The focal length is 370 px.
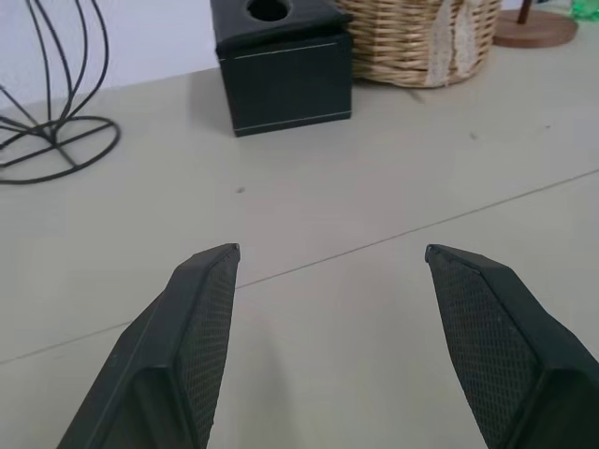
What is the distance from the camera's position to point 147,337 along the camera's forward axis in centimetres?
6.3

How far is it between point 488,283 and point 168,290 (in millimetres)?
64

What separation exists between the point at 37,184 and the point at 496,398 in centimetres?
42.4

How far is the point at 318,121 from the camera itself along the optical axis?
1.366ft

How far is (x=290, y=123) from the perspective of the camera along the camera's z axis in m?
0.409

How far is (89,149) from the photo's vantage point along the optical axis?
40.5cm

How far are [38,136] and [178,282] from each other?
469 millimetres

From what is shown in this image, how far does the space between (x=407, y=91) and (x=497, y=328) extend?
44.7cm

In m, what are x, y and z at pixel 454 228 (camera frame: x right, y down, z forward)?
(0.115, 0.002, 0.274)

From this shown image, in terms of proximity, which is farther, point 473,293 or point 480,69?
point 480,69

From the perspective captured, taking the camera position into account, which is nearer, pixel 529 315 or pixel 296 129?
pixel 529 315

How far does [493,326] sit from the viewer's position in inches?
2.75

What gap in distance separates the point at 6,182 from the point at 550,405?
1.517ft

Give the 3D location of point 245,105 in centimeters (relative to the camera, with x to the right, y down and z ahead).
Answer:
(-5.7, -12.6, 38.5)

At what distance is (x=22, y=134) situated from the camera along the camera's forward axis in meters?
0.436

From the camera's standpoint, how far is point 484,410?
2.87 inches

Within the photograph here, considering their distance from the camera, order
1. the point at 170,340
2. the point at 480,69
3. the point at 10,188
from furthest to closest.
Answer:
the point at 480,69 → the point at 10,188 → the point at 170,340

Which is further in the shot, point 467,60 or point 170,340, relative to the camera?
point 467,60

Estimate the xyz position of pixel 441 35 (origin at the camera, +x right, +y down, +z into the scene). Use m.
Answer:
(0.161, -0.218, 0.417)

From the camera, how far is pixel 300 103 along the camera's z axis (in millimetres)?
395

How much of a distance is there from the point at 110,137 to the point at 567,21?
692mm

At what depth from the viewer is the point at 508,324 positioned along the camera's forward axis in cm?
6.6

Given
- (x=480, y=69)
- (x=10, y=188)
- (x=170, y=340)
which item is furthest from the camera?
(x=480, y=69)
